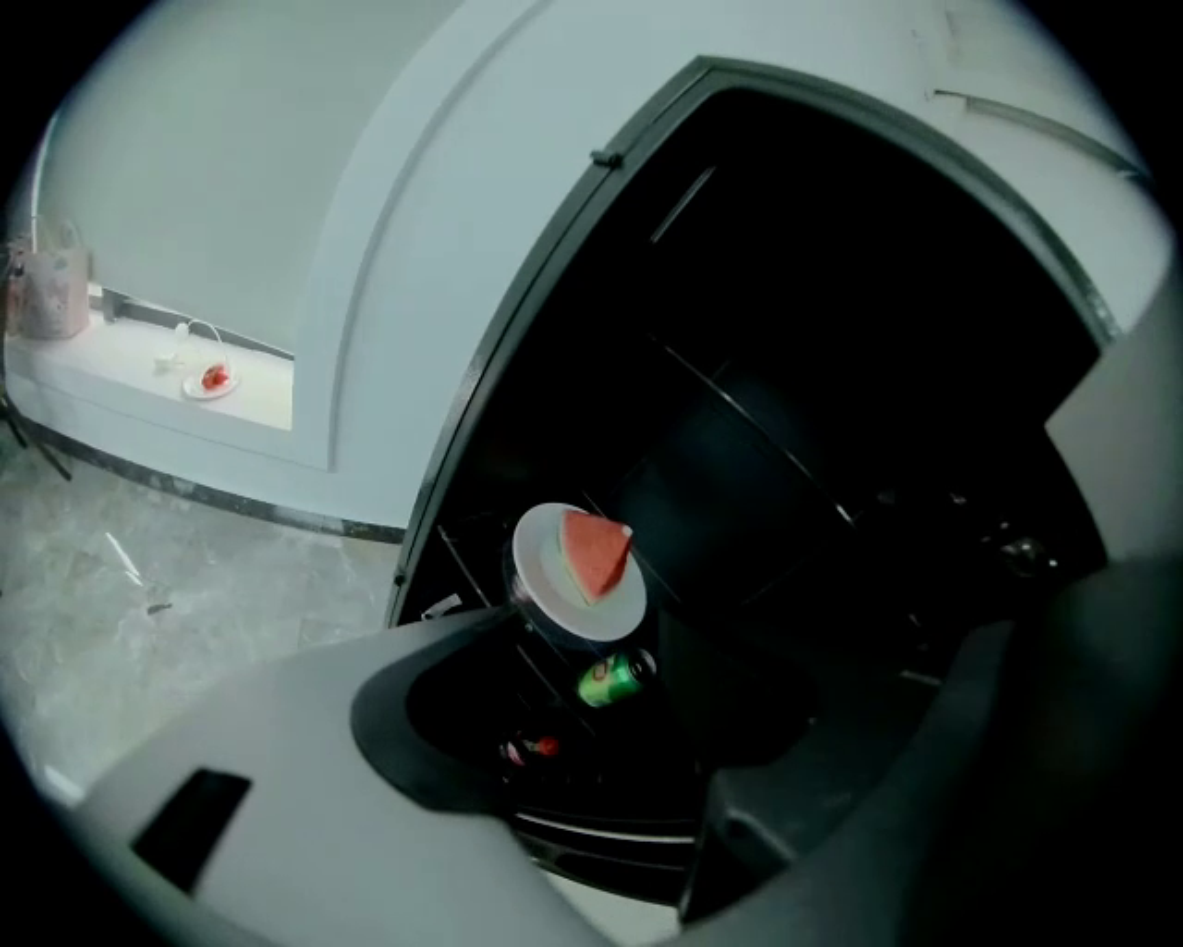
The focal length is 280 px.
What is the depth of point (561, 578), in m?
0.243
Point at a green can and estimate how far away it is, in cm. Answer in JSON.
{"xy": [610, 681], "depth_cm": 33.4}
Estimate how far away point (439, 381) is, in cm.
53.1
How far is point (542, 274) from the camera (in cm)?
13.3
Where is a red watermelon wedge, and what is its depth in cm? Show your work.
Position in the image: (596, 550)
Endpoints: (597, 515), (597, 600)
Apparent size = 600 − 515 = 85 px
Actual size ≈ 7.8 cm
Distance from the camera = focal length × actual size ÷ apparent size = 280 × 7.8 ÷ 85 = 25.7 cm
